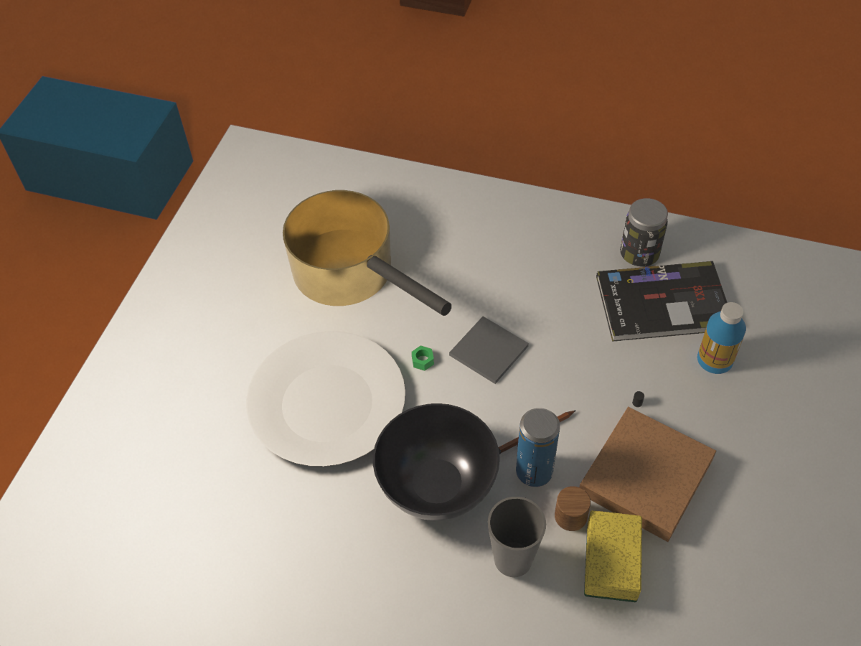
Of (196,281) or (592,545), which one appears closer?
(592,545)

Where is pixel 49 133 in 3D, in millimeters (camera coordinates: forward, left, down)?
(2764, 1051, -523)

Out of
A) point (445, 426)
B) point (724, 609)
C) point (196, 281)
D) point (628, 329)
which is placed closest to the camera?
point (724, 609)

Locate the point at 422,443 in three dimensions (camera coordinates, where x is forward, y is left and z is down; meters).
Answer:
(1.447, 0.012, 0.174)

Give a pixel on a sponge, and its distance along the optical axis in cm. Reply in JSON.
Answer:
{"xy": [613, 556], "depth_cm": 131.3}

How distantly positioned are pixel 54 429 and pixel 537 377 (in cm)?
72.7

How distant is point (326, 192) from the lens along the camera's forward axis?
164.1 centimetres

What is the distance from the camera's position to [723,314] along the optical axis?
1.440 meters

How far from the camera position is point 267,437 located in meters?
1.456

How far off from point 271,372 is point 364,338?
0.496 feet

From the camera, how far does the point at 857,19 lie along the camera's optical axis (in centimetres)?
334.5

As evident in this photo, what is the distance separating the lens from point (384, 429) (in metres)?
1.397

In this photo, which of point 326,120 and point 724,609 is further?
point 326,120

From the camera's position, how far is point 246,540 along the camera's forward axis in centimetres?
138.2

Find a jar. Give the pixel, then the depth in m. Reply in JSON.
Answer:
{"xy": [644, 232], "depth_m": 1.584}

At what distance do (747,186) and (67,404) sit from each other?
2081 millimetres

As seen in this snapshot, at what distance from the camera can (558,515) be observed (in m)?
1.364

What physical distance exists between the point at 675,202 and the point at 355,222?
144.9cm

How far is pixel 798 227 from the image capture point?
280.4cm
